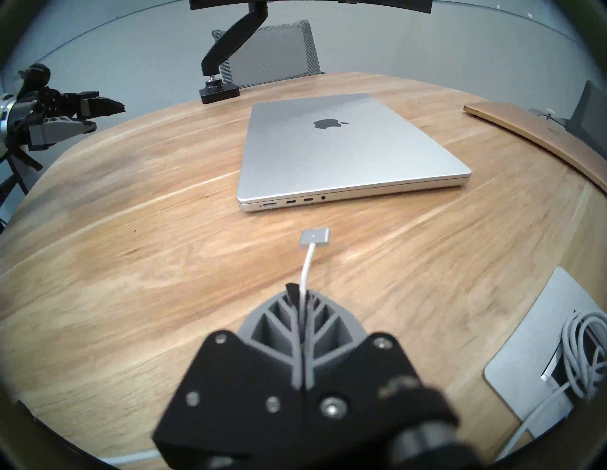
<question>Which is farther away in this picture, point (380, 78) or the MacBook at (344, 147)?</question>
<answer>point (380, 78)</answer>
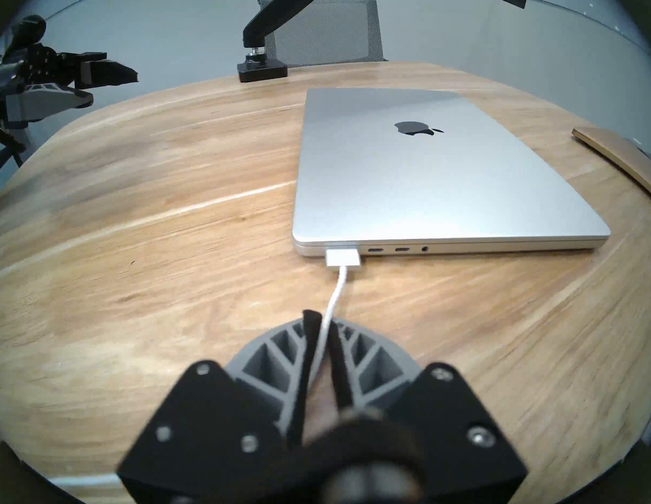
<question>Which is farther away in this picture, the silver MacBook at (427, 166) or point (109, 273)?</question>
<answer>the silver MacBook at (427, 166)</answer>
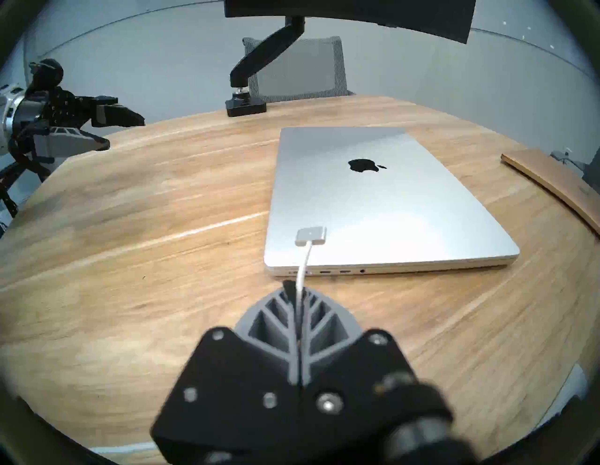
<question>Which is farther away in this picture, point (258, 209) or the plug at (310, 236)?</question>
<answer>point (258, 209)</answer>
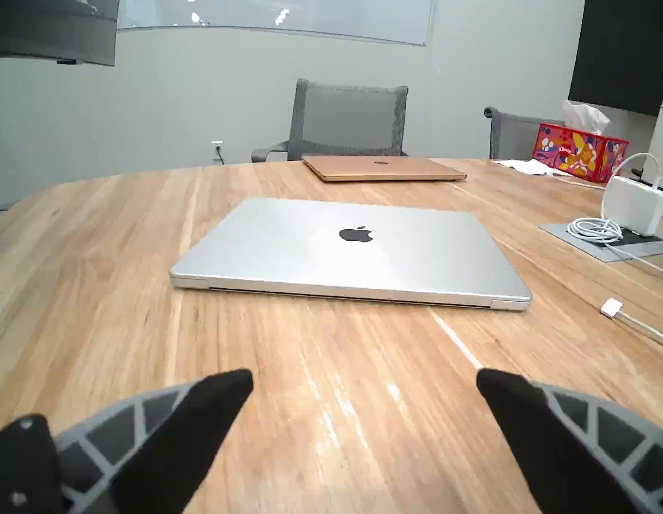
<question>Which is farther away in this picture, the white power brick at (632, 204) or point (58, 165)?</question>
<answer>point (58, 165)</answer>
